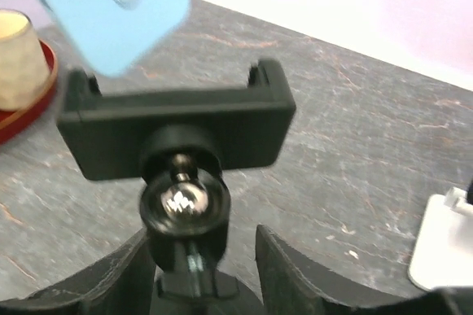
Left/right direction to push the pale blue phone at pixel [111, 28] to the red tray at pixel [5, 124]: left.
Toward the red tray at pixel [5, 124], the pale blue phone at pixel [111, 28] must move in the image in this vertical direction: down.
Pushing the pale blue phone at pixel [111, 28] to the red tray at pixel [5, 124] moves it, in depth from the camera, farther
